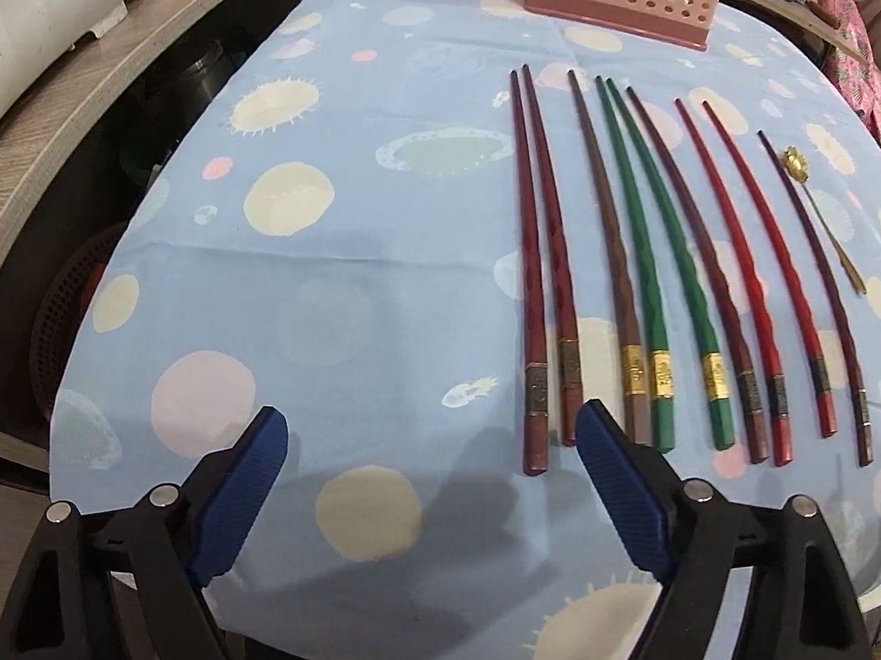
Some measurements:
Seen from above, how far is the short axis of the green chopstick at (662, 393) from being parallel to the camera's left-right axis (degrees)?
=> 2
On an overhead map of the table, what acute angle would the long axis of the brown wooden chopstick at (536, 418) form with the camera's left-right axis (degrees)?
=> 87
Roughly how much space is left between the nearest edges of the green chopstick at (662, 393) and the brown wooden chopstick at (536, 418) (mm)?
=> 37
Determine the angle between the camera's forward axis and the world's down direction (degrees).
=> 25
